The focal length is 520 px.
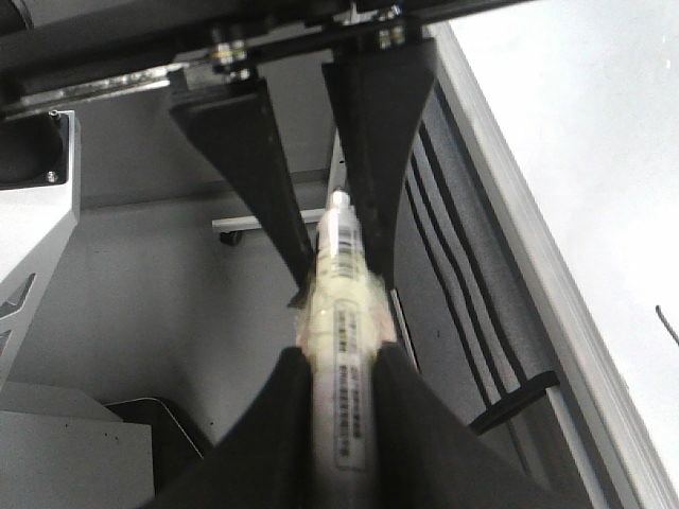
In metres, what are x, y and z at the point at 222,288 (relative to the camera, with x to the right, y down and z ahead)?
(-0.285, 0.107, 1.216)

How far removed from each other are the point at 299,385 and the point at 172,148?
44.19 inches

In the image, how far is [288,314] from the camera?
1.197m

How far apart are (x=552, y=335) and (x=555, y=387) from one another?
0.290 feet

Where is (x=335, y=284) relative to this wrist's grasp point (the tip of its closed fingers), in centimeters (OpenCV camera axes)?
(-0.3, -2.2, 0.8)

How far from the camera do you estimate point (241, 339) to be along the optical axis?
1.155m

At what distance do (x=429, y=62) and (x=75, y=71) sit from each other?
0.082 meters

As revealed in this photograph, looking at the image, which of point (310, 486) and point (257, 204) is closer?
point (310, 486)

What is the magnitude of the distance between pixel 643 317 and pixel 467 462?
10.66 inches

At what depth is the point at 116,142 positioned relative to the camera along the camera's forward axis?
3.539 feet

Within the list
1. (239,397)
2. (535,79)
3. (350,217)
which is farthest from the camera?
(239,397)

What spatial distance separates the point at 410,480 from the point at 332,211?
8.9cm

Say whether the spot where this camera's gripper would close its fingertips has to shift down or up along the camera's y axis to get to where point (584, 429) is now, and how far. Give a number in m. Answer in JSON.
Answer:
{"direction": "down", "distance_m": 0.107}

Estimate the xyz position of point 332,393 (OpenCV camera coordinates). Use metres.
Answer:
(-0.002, 0.029, 0.100)

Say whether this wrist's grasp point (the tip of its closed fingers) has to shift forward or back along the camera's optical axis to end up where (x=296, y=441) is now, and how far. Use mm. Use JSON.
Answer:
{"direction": "back", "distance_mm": 35}

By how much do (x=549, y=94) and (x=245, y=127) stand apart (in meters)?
0.302

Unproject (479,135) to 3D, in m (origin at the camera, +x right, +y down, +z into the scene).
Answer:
(0.104, -0.083, 0.400)

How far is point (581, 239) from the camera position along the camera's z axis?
1.081ft

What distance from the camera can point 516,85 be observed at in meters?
0.387

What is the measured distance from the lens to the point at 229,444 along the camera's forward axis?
76mm

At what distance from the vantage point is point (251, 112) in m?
0.120

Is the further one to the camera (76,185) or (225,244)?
(225,244)

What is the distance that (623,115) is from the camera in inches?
12.68

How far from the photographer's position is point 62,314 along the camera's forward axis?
115.2cm

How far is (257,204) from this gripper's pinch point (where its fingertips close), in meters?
0.051

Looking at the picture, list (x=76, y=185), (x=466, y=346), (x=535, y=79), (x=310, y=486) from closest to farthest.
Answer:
(x=310, y=486) → (x=535, y=79) → (x=76, y=185) → (x=466, y=346)

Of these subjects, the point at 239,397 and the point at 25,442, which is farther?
the point at 239,397
